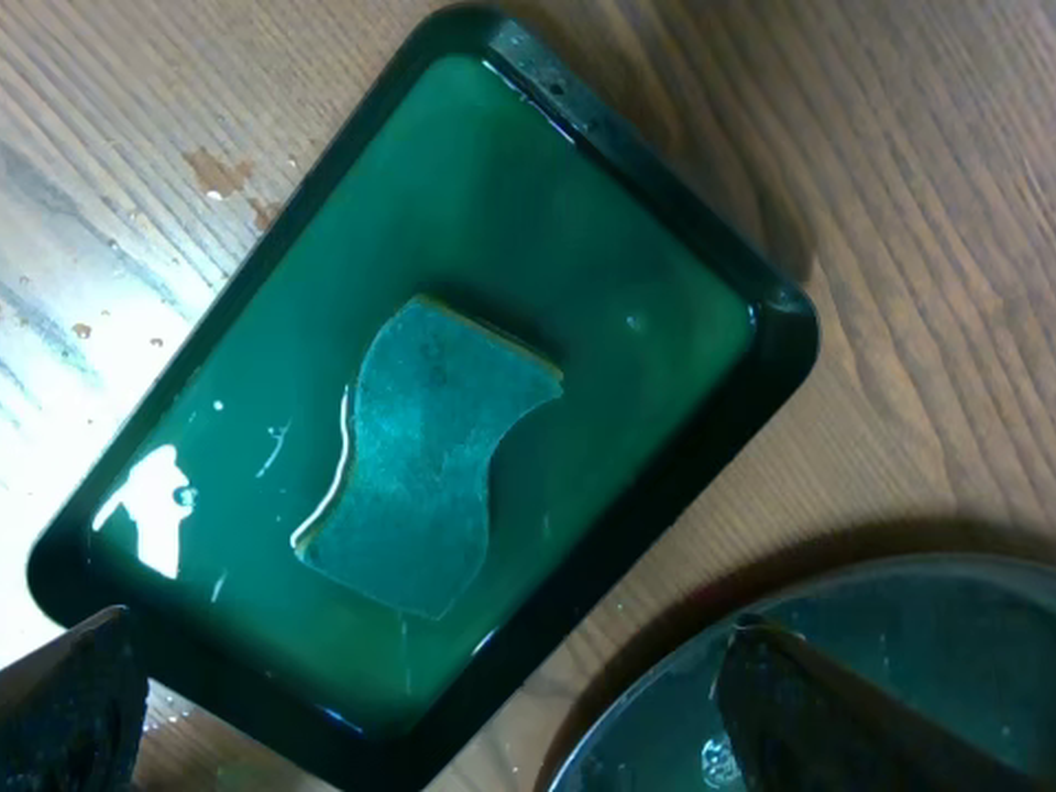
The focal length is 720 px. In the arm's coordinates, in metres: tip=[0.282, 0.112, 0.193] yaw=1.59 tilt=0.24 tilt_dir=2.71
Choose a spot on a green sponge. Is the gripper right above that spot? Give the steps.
Green sponge: at (452, 383)
Going straight down, the gripper lands at: (381, 374)
Gap right in the picture ≈ 0.026 m
Gap up in the picture ≈ -0.003 m
Picture right, in the arm's axes = (cos(yaw), sin(yaw)) = (cos(1.59), sin(1.59)) = (-0.019, 1.000)
Picture up, in the arm's axes = (-sin(yaw), cos(yaw)) = (-1.000, -0.019)
Move = gap right × picture right + gap up × picture up = 0.026 × (-0.019, 1.000) + (-0.003) × (-1.000, -0.019) = (0.003, 0.026) m
New position = tip + move = (0.282, 0.112) + (0.003, 0.026) = (0.285, 0.138) m
Length of the move = √(0.003² + 0.026²) = 0.026 m
Lined up (within 0.02 m)? 0.026 ≥ 0.02, so no
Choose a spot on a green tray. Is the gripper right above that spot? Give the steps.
Green tray: at (485, 199)
Going straight down, the gripper lands at: (381, 374)
Gap right in the picture ≈ 0.041 m
Gap up in the picture ≈ 0.064 m
Picture right, in the arm's axes = (cos(yaw), sin(yaw)) = (cos(1.59), sin(1.59)) = (-0.019, 1.000)
Picture up, in the arm's axes = (-sin(yaw), cos(yaw)) = (-1.000, -0.019)
Move = gap right × picture right + gap up × picture up = 0.041 × (-0.019, 1.000) + 0.064 × (-1.000, -0.019) = (-0.065, 0.040) m
New position = tip + move = (0.282, 0.112) + (-0.065, 0.040) = (0.217, 0.152) m
Length of the move = √((-0.065)² + 0.040²) = 0.076 m
Lined up (within 0.02 m)? 0.076 ≥ 0.02, so no
